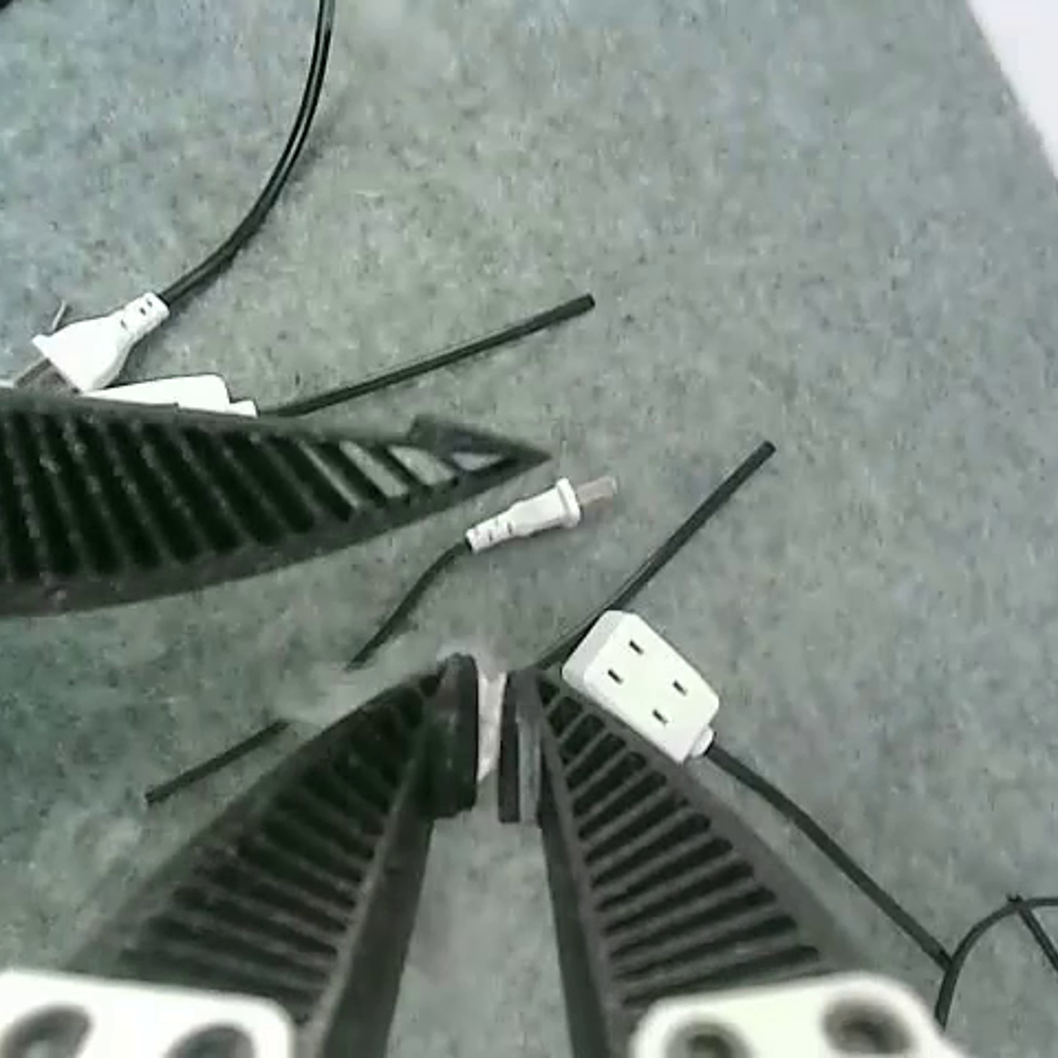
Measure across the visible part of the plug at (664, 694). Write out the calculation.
Physical size ≈ 5.2 cm
Edges: (585, 638), (711, 727)
Apparent size = √((711 − 585)² + (727 − 638)²) = 154 px
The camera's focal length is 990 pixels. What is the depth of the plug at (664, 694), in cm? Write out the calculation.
Distance from the camera = focal length × physical size ÷ apparent size = 990 × 5.2 ÷ 154 = 33.4 cm
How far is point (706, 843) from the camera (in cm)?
10.2
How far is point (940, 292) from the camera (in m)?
0.414
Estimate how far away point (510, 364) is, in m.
0.353
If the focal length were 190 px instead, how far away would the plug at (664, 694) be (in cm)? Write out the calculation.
Distance from the camera = focal length × physical size ÷ apparent size = 190 × 5.2 ÷ 154 = 6.4 cm
